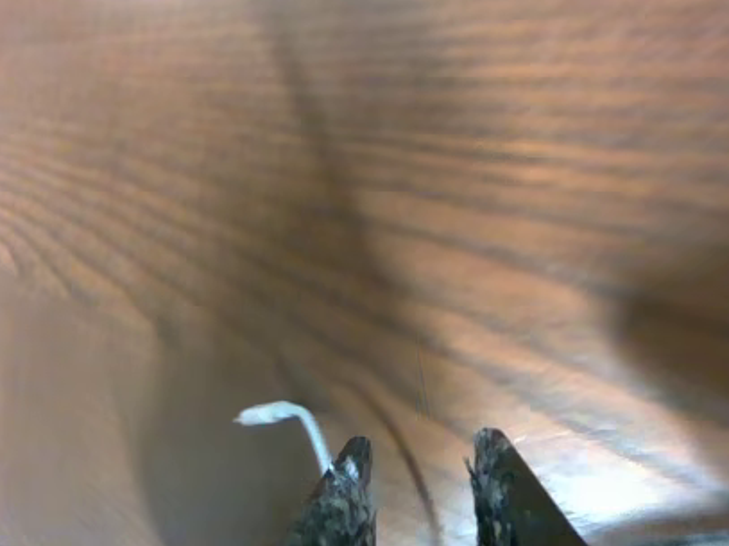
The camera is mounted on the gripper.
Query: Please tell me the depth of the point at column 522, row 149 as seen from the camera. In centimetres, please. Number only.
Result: 15.2
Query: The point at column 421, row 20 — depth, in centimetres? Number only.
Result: 18.0
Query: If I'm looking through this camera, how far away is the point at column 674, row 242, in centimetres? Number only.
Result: 12.4
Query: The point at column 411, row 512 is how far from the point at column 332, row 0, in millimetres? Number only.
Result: 172
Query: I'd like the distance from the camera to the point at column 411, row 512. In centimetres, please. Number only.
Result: 16.1
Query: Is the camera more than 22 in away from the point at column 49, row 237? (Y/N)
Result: N
